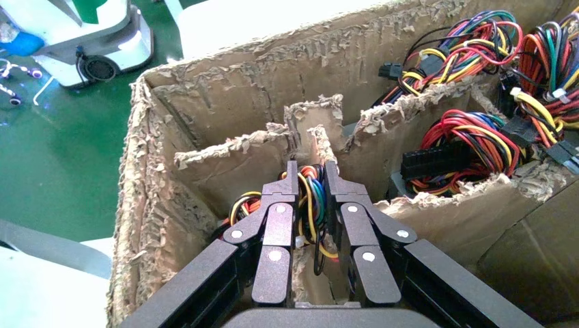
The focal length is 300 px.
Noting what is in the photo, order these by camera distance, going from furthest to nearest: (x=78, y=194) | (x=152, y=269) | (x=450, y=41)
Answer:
(x=78, y=194), (x=450, y=41), (x=152, y=269)

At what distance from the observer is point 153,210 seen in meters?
0.183

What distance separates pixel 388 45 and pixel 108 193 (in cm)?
137.5

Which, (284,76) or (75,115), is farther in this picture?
(75,115)

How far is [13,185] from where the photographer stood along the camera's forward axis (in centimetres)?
142.0

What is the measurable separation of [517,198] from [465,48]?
10.9 cm

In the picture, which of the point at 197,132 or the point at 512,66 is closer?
the point at 512,66

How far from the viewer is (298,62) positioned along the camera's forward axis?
0.253 meters

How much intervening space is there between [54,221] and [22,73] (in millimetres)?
1299

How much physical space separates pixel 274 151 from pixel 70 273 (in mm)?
664

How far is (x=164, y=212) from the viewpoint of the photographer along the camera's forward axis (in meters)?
0.194

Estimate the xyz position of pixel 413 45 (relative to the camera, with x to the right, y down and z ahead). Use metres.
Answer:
(0.108, -0.108, 0.262)

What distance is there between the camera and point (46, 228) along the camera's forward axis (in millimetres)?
1257

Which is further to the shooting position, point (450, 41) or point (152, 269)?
point (450, 41)

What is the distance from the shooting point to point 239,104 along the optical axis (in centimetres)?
26.9

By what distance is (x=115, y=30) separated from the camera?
1.476 meters

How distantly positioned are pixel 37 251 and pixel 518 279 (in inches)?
31.20

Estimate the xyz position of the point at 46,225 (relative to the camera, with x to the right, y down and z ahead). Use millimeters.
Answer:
(-1050, 251, 1264)

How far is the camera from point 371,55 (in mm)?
264

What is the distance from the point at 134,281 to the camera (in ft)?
0.491

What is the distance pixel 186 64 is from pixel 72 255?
2.194 ft

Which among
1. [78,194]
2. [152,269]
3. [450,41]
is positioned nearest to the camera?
[152,269]

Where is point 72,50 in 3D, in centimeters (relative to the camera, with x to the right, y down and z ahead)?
(-111.4, -59.4, 149.5)
